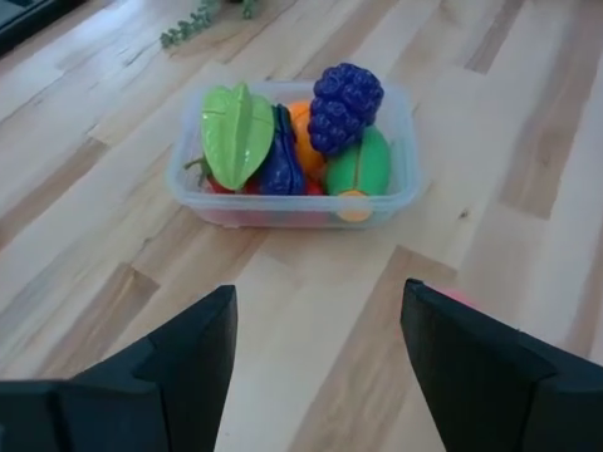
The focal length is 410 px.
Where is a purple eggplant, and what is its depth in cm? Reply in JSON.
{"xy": [282, 180], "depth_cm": 26.9}
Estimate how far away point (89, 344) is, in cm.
27.3
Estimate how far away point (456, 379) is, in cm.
7.8
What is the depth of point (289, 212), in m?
0.287
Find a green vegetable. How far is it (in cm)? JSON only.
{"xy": [238, 112], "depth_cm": 26.3}
